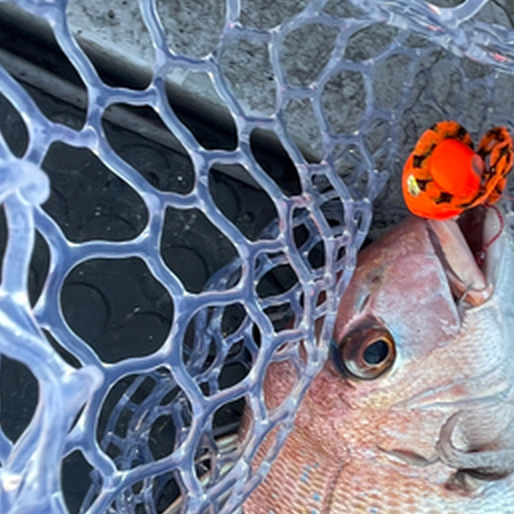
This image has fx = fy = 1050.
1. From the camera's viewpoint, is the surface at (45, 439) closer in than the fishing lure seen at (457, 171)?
yes
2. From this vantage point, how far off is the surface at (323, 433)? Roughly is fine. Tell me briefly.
Maybe 0.43 m.
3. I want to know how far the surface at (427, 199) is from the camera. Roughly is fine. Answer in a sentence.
The depth is 0.38 m.
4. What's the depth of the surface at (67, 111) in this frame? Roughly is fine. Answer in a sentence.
I'd say 0.50 m.
